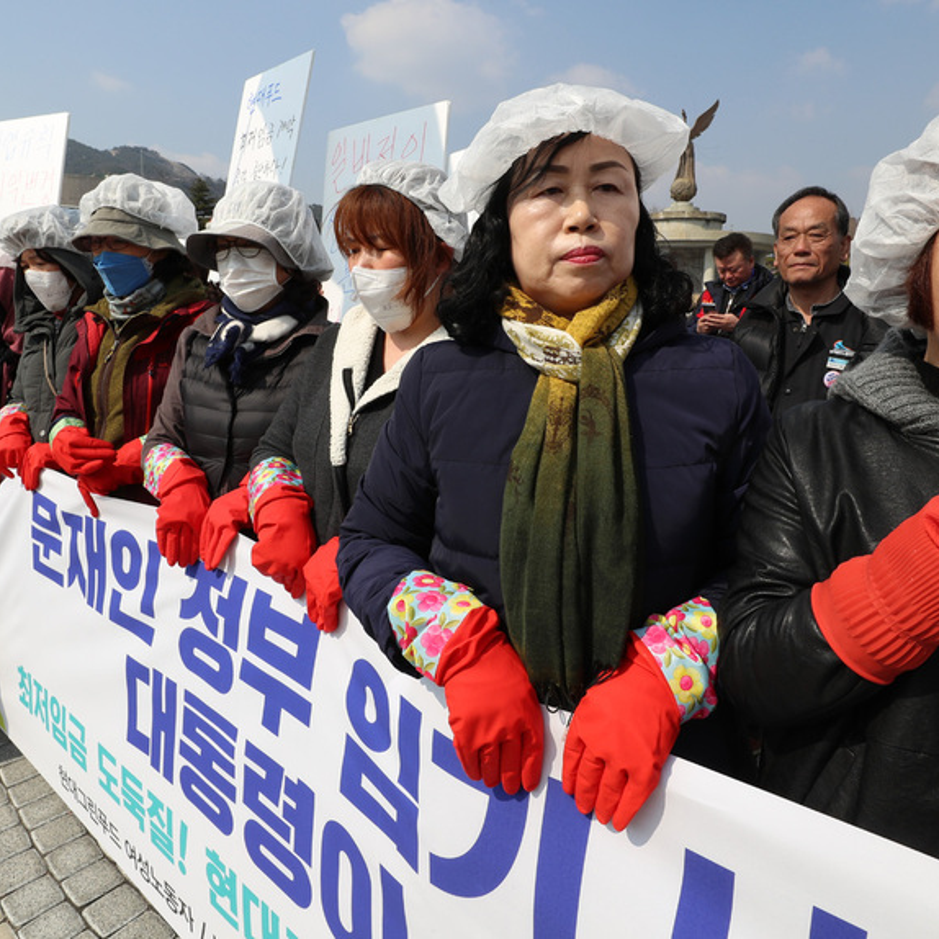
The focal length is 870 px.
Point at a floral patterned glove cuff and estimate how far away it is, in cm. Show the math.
Position in the image: (686, 653)
Edge pixels: (673, 611), (702, 715)
Size in the image = √((702 - 673)² + (715 - 611)²) = 108 px
Real size ≈ 12.0 cm
Depth = focal length · real size / size in the image = 870 · 12.0 / 108 = 96.7 cm
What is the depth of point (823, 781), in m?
0.885
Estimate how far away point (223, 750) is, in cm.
150.8
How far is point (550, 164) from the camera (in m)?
1.071
